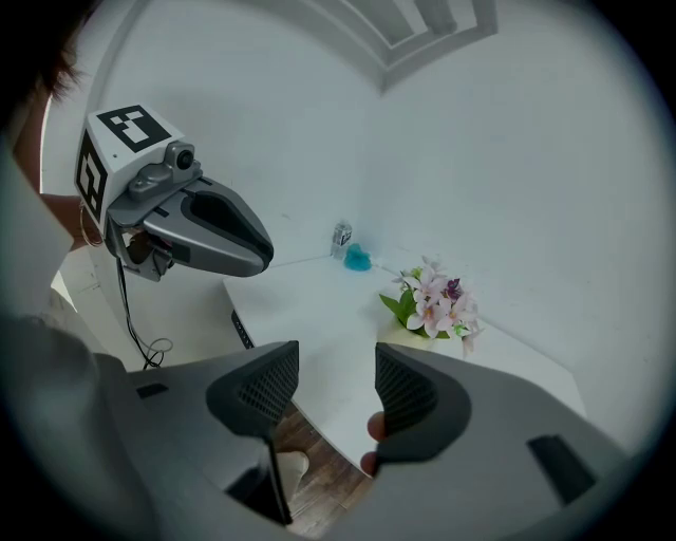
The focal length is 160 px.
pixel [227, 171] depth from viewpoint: 34 cm.
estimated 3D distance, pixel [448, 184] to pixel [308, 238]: 58 cm.
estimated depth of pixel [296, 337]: 32 cm.
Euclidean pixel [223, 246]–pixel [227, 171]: 41 cm.
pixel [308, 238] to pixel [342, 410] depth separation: 43 cm.
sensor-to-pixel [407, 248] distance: 66 cm.
